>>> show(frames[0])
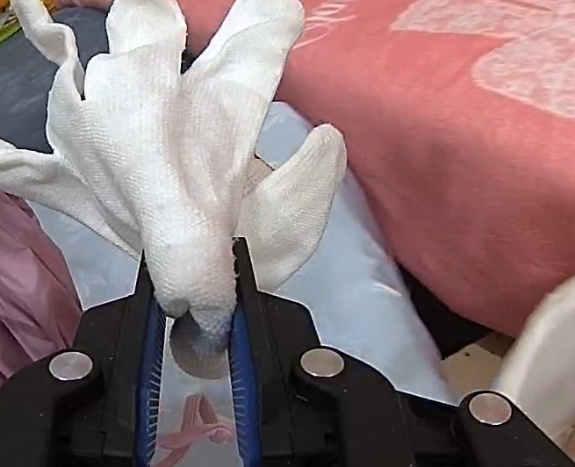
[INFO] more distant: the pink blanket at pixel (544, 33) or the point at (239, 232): the pink blanket at pixel (544, 33)
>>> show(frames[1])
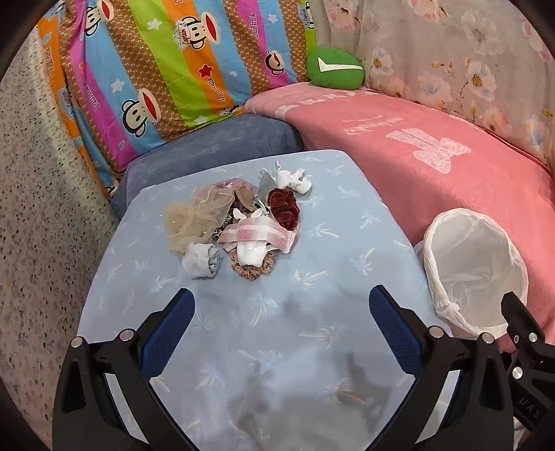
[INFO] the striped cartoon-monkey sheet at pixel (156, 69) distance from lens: 60.6 centimetres
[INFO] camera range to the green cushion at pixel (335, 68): 96.3 centimetres
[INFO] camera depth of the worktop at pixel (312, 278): 30.3 centimetres
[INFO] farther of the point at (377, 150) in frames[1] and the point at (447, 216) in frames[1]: the point at (377, 150) in frames[1]
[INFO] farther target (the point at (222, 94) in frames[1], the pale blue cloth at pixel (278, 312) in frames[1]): the point at (222, 94) in frames[1]
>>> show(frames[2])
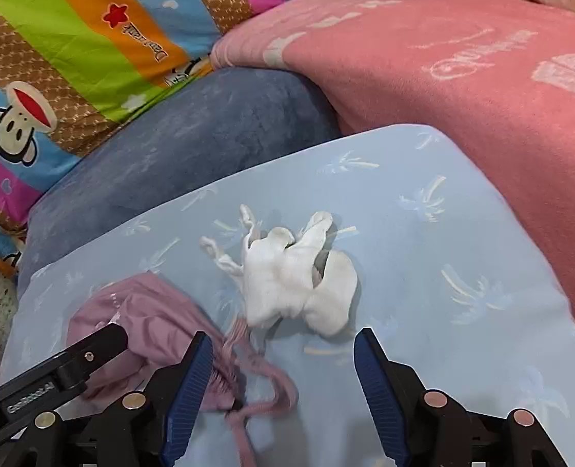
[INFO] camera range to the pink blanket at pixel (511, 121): 22.6 centimetres
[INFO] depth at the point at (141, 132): 66.6 centimetres
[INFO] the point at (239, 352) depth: 19.5 centimetres
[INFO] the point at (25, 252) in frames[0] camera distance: 15.9 centimetres
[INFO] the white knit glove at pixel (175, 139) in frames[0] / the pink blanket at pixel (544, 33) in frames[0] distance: 42.2 centimetres
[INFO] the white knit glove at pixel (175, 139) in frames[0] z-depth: 11.2 centimetres
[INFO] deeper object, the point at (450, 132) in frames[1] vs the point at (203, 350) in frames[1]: the point at (450, 132) in frames[1]
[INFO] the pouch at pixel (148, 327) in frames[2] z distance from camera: 17.5 centimetres
